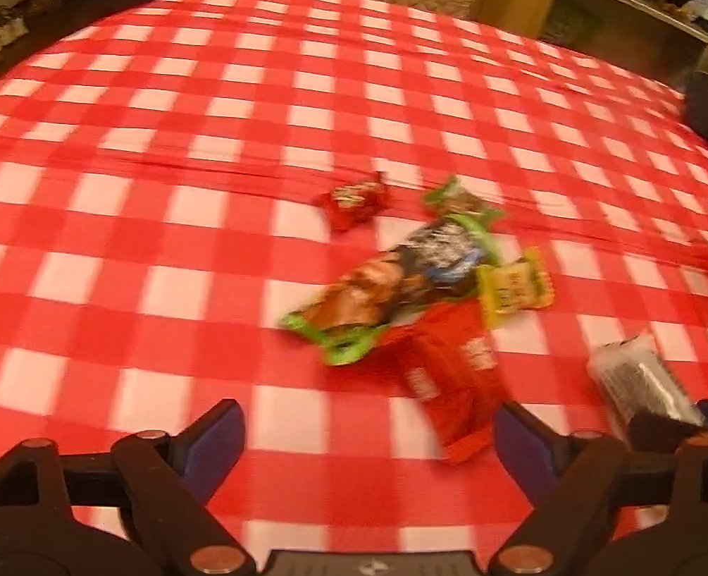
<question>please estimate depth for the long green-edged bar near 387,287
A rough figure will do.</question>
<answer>About 9 inches.</answer>
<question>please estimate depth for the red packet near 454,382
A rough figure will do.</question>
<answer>About 8 inches.</answer>
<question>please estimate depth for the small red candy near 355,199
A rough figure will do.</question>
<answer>About 11 inches.</answer>
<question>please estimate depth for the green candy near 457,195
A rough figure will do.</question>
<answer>About 11 inches.</answer>
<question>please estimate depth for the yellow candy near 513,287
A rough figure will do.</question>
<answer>About 10 inches.</answer>
